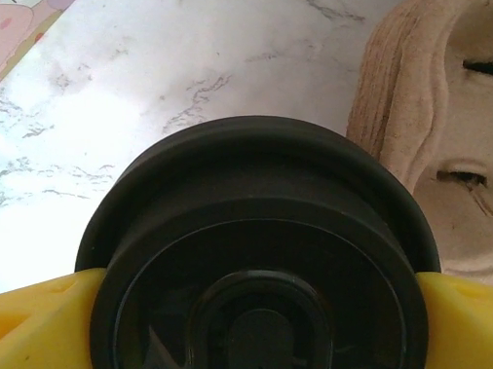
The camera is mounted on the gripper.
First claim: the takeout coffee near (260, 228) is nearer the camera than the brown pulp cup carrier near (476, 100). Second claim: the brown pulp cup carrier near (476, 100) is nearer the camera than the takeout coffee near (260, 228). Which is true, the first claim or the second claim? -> The first claim.
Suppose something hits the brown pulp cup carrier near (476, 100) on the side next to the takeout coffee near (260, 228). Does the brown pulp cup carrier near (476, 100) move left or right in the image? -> Right.
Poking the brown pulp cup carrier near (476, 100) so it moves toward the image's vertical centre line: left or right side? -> Right.
